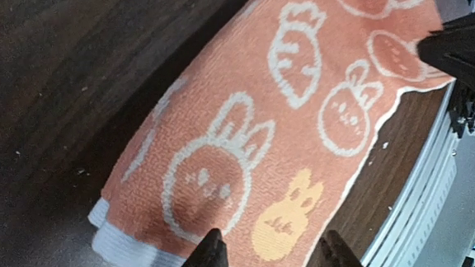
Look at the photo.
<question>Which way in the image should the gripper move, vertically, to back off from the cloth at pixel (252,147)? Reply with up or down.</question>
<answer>down</answer>
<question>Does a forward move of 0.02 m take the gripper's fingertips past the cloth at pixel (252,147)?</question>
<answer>no</answer>
